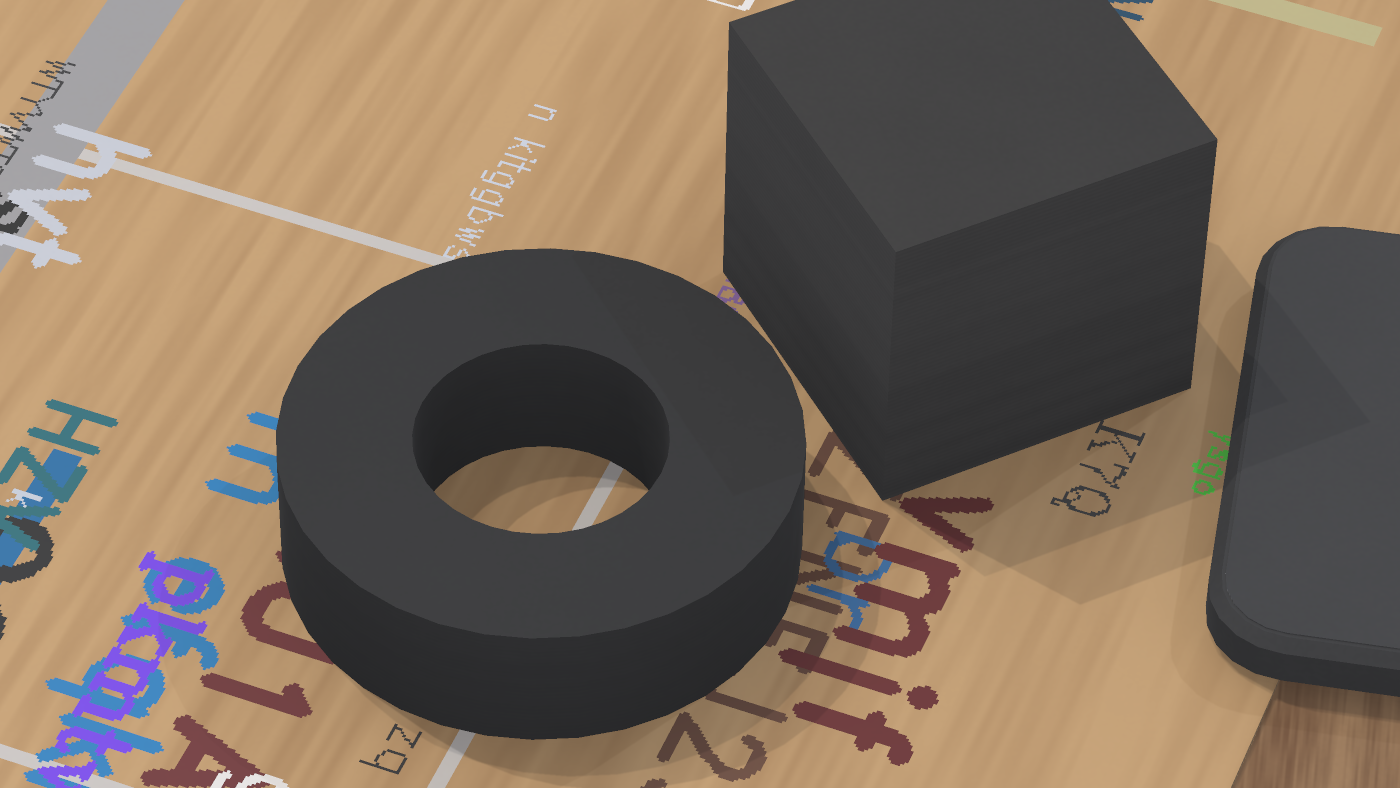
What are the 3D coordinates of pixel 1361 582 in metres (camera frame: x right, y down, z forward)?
(0.082, 0.023, 0.750)

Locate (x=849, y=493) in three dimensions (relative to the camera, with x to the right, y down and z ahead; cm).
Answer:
(1.9, 1.3, 77.0)

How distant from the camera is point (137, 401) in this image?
2.557 feet

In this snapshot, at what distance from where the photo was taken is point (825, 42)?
76.2 centimetres

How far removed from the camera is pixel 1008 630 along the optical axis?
2.477 feet

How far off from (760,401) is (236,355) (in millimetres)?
74

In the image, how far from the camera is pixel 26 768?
73.7 cm

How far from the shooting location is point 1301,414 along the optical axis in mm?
770

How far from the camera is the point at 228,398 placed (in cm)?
78.0

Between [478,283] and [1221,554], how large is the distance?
0.329 feet

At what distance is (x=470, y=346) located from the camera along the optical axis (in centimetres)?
76.1

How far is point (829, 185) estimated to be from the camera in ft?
2.460

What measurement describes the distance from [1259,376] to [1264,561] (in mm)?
32

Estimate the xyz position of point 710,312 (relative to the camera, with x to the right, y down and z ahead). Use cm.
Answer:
(0.1, -1.0, 76.5)

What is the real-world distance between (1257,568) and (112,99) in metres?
0.174

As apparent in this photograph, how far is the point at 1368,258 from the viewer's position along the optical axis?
2.588ft

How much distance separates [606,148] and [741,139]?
4.3 centimetres
